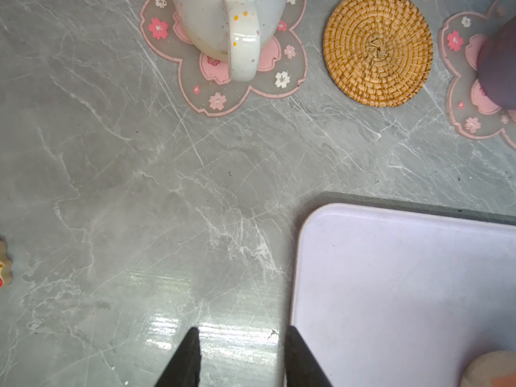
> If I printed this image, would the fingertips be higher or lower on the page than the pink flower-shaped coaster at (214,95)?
The fingertips are lower in the image.
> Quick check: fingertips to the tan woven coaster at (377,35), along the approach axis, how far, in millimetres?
Approximately 210 mm.
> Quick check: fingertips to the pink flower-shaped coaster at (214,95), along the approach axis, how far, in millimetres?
Approximately 173 mm.
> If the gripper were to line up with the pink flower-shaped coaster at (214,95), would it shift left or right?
Left, as far as I can tell.
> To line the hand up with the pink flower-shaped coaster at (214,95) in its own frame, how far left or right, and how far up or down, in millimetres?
It's 27 mm left and 71 mm up.
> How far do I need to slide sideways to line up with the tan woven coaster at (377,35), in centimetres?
Should be 12.7 cm right.
